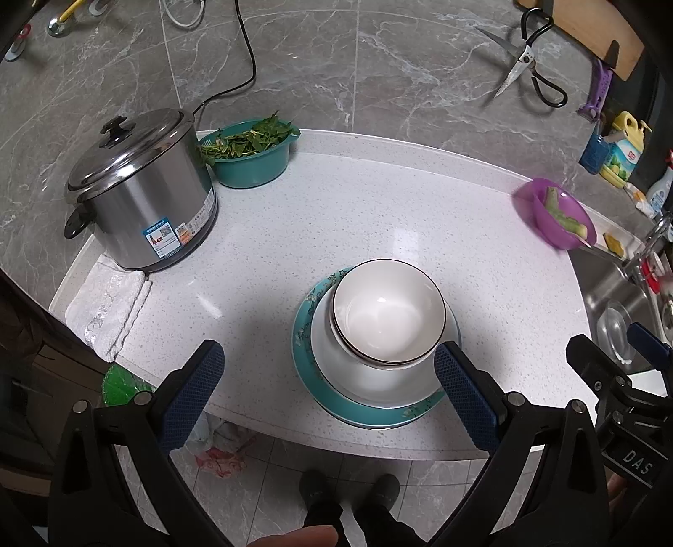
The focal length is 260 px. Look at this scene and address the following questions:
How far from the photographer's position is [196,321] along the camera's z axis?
1.119ft

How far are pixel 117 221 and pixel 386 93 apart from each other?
54.5 cm

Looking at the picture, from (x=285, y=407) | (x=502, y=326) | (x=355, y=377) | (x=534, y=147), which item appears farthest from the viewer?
(x=534, y=147)

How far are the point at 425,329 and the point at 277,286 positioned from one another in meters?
0.22

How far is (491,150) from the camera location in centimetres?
46.9

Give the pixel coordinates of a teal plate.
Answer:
(370, 410)

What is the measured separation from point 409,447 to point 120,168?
19.83 inches

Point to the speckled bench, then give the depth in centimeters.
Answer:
(336, 210), 47.1 centimeters

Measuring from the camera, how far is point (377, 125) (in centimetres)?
50.8

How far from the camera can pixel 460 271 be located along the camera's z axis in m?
0.39

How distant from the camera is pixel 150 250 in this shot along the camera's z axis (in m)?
0.33

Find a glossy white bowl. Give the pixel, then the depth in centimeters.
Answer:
(387, 311), 29.3 centimeters

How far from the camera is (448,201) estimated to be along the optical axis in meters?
0.50

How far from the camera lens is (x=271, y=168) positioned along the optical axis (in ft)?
1.60

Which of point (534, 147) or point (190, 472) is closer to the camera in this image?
point (534, 147)

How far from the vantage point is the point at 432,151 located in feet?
1.69

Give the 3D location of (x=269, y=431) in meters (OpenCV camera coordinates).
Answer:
(-0.070, 0.191, 0.260)

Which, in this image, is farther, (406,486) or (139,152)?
(406,486)

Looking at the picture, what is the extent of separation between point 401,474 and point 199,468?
894 millimetres

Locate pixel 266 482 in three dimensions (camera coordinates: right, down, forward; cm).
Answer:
(-26.2, 90.0, 79.7)
